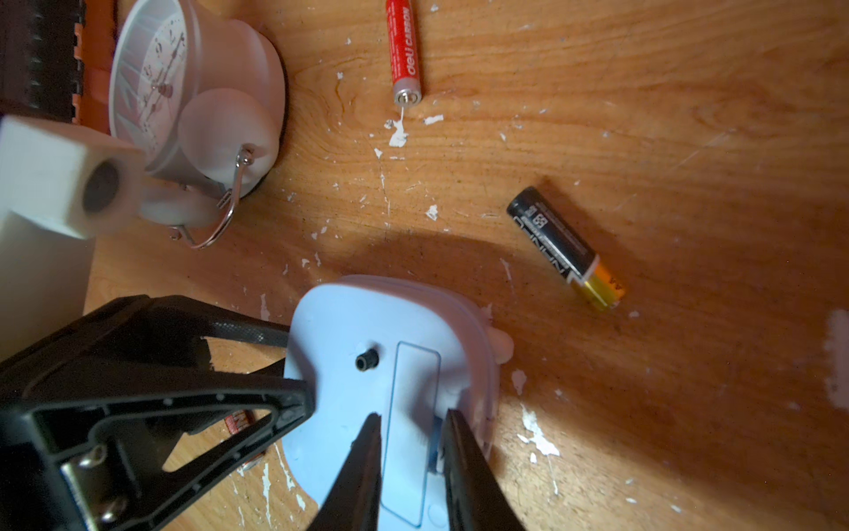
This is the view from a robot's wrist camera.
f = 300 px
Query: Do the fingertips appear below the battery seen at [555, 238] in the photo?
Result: Yes.
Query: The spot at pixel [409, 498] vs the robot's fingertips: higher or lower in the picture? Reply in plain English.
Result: The spot at pixel [409, 498] is lower in the picture.
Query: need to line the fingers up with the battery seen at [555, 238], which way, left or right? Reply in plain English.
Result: Right!
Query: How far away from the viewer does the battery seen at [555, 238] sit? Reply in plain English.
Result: Depth: 10.8 centimetres.
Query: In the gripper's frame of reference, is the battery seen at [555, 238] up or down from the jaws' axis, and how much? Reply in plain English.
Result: The battery seen at [555, 238] is 4.6 centimetres up.
